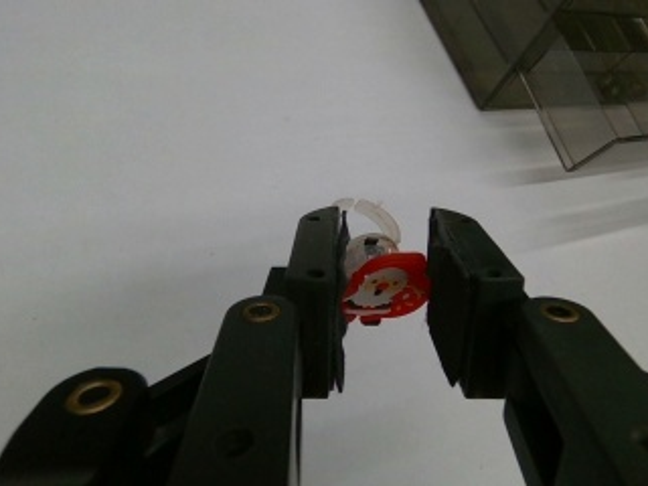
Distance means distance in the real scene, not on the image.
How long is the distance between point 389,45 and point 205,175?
15.6 cm

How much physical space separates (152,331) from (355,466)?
0.091m

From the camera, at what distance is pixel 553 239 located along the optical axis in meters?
0.239

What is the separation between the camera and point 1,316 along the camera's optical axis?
0.517 ft

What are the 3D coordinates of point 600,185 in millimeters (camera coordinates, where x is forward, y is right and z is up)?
(273, 180, 38)

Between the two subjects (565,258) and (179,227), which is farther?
(565,258)

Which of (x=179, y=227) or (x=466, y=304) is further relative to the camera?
(x=179, y=227)

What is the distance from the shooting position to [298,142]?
224 mm

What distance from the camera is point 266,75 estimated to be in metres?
0.240

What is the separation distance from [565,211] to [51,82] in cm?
27.4

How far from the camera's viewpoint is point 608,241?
0.823ft

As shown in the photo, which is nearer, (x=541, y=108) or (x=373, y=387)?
(x=373, y=387)

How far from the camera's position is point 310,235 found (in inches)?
3.83

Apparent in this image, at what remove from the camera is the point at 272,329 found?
0.070 m

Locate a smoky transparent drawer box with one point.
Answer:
(624, 82)

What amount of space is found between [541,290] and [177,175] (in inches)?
7.35

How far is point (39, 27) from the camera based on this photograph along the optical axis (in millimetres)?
211

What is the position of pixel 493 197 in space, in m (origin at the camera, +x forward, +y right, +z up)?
(0.241, 0.095, 0.026)
